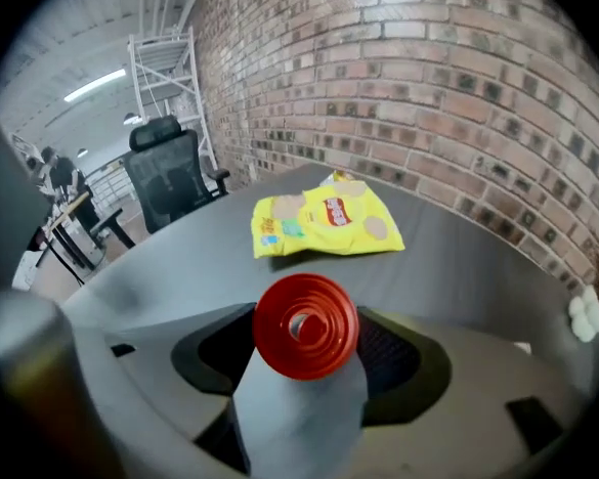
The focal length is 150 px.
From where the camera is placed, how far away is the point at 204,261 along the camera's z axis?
18.4 centimetres

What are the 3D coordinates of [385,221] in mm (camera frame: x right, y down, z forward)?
(123, -25, 202)

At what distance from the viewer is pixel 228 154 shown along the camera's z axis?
1.226 metres

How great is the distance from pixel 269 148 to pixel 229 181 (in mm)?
956

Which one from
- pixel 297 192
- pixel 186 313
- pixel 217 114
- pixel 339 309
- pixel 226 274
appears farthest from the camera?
pixel 217 114

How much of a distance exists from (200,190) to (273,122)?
646 millimetres

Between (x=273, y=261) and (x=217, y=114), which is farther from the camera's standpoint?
(x=217, y=114)

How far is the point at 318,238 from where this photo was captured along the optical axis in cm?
18.4

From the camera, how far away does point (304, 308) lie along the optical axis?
0.105 meters

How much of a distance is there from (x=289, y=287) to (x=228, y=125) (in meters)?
1.399

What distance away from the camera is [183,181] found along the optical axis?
816 millimetres

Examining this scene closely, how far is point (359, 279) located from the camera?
16.4 centimetres

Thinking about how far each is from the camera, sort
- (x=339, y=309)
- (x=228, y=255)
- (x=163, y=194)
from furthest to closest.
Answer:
(x=163, y=194) → (x=228, y=255) → (x=339, y=309)

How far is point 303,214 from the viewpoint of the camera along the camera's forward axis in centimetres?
21.0

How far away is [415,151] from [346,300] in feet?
1.561

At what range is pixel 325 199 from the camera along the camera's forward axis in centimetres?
23.4

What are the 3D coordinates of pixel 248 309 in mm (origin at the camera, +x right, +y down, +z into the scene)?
(-31, 43, 88)

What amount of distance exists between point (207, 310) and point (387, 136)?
0.571m

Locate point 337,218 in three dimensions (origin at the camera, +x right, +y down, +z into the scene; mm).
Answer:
(51, -28, 204)

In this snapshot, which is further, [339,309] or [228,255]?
[228,255]

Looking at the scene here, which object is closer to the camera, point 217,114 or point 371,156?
point 371,156

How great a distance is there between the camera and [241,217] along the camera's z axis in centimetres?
25.1

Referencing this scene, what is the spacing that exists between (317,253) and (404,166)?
42.1 centimetres
